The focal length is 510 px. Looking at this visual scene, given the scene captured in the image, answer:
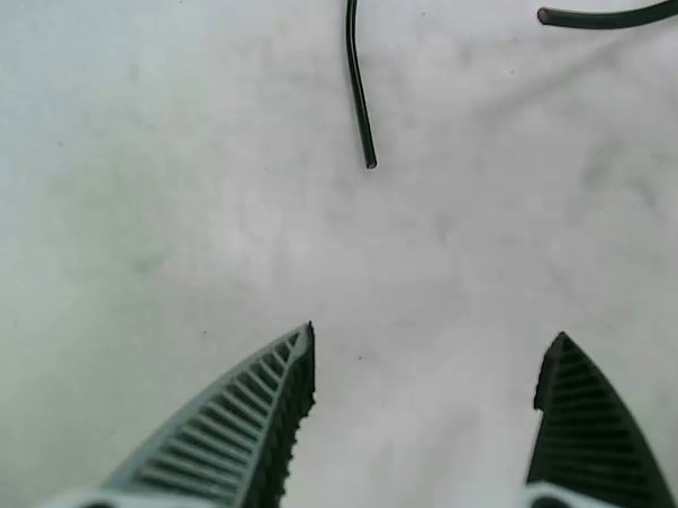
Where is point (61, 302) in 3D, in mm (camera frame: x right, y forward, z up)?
(-106, 196, -19)

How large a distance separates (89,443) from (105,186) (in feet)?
0.313

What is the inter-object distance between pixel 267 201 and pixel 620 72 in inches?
4.69

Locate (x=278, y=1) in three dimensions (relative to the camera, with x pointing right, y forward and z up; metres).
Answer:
(-0.022, 0.185, 0.092)

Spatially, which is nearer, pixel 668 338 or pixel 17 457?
pixel 668 338

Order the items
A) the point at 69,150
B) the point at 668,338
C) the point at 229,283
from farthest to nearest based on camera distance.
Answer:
the point at 69,150, the point at 229,283, the point at 668,338

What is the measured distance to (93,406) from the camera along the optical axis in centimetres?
18.8

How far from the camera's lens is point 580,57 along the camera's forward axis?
15.6cm

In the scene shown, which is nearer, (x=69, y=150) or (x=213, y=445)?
(x=213, y=445)

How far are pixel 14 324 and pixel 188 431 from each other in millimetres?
151

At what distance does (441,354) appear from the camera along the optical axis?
0.159 m

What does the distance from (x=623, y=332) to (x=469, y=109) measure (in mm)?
82

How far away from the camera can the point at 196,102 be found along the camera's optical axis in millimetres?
189

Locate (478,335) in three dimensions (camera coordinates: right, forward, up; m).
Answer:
(0.043, 0.157, -0.025)

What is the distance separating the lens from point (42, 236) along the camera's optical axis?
0.201 meters

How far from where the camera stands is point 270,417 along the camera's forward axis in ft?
0.309

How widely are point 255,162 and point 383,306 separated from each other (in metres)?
0.068

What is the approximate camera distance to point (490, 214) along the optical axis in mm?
159

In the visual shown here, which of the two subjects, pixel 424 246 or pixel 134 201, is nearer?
pixel 424 246

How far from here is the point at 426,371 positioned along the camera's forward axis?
159 mm

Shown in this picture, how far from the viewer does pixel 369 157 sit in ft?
0.546

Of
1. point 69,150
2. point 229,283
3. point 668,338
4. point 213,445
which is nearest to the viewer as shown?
point 213,445

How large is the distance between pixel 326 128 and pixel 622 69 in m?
0.094
